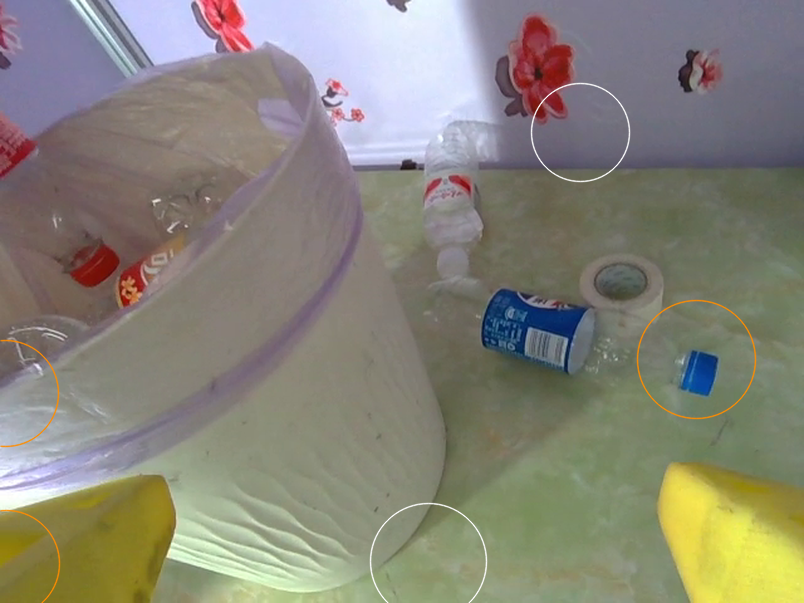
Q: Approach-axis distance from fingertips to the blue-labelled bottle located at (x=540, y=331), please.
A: Roughly 272 mm.
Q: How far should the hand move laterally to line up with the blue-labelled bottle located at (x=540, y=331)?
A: 105 mm to the right to line up with the blue-labelled bottle located at (x=540, y=331).
